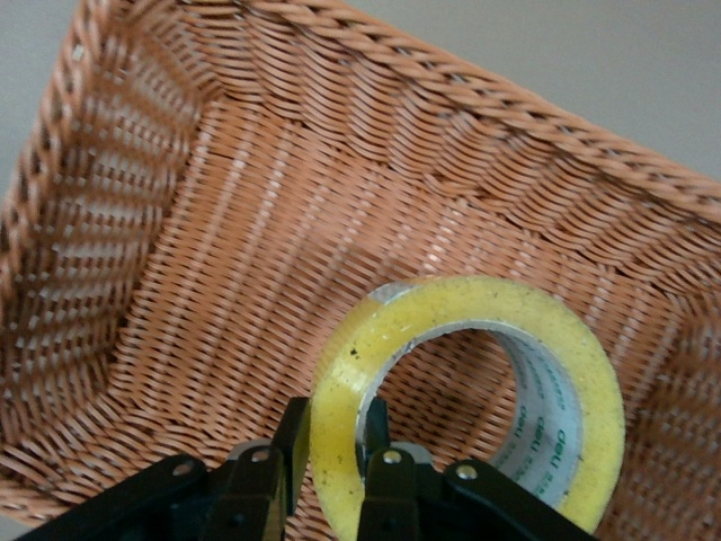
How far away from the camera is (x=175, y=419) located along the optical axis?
0.774ft

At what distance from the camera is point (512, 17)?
22.5 centimetres

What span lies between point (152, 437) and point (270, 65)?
0.194m

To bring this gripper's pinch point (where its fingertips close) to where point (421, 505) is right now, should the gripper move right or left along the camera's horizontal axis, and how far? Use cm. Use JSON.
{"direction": "right", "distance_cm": 2.5}

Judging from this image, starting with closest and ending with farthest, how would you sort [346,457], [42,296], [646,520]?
[346,457], [42,296], [646,520]

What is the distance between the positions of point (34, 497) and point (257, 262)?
0.139 m

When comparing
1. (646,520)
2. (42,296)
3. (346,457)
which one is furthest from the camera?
(646,520)

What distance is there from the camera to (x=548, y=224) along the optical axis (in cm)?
22.0

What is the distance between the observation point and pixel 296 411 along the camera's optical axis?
15.3cm

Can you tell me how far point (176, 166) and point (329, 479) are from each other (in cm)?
16.8

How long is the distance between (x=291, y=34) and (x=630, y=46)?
17.8 cm

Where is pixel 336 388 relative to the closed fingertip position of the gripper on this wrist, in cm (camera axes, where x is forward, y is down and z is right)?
(-1.9, -2.5, 0.1)

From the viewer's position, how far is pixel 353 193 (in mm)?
228

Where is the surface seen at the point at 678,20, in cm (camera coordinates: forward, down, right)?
(22.6, -13.2, 16.4)

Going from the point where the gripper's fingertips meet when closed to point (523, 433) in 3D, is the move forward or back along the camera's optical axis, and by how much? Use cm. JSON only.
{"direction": "forward", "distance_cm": 3.0}

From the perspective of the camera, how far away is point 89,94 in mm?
173

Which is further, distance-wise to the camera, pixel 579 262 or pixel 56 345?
pixel 579 262

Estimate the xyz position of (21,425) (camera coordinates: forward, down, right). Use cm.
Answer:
(19.7, 6.8, -15.5)

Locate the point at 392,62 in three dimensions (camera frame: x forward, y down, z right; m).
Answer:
(0.168, -0.082, 0.011)

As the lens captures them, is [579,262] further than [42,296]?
Yes

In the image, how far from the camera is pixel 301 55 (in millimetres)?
185

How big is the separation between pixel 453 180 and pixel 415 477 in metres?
0.148

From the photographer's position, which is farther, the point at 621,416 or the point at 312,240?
the point at 312,240

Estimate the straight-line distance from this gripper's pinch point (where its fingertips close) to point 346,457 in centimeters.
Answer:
2.1

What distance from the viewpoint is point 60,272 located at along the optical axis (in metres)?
0.191

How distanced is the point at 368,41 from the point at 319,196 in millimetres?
82

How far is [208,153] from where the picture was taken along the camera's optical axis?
22.7cm
